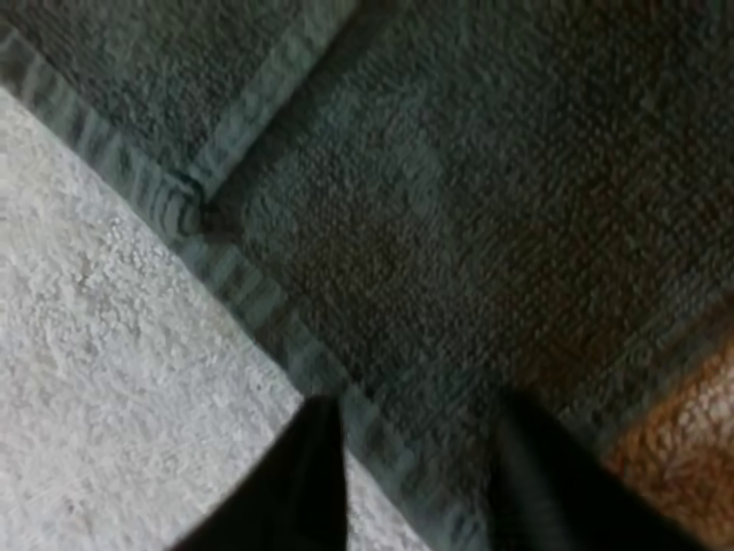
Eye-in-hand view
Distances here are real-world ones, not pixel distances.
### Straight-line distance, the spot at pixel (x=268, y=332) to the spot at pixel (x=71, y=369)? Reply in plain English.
Straight-line distance, the spot at pixel (x=268, y=332) to the spot at pixel (x=71, y=369): 0.052 m.

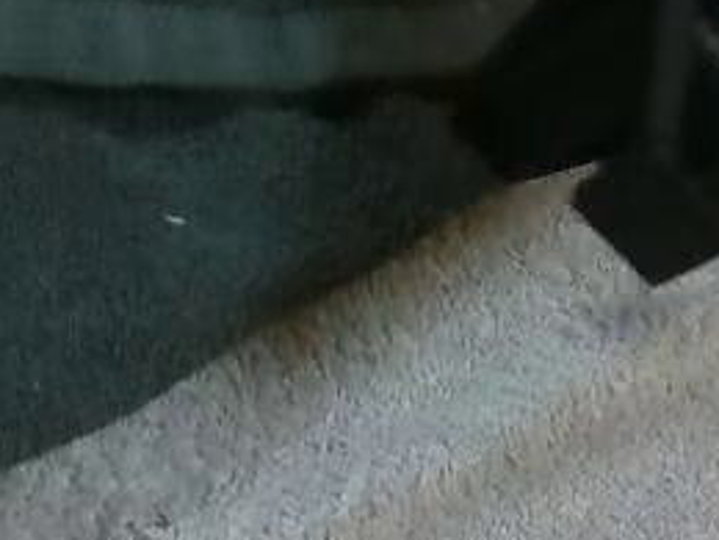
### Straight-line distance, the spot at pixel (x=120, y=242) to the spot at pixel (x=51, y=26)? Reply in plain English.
Straight-line distance, the spot at pixel (x=120, y=242) to the spot at pixel (x=51, y=26): 0.044 m.

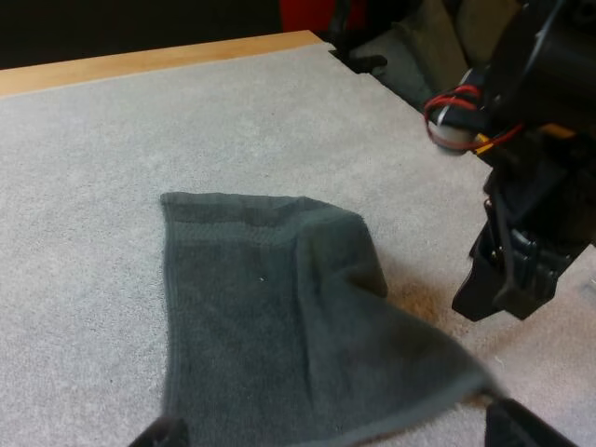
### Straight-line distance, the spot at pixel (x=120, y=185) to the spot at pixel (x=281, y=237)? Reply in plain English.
Straight-line distance, the spot at pixel (x=120, y=185) to the spot at pixel (x=281, y=237): 0.152 m.

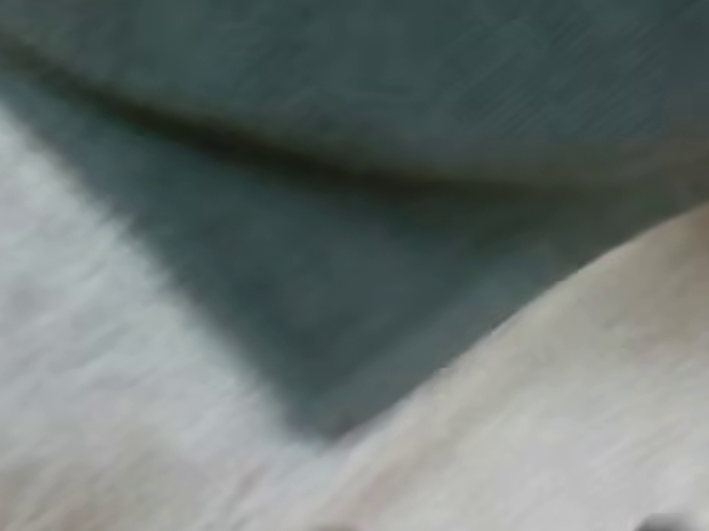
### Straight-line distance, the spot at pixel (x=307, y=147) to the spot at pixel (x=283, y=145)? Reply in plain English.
Straight-line distance, the spot at pixel (x=307, y=147) to the spot at pixel (x=283, y=145): 0.004 m.

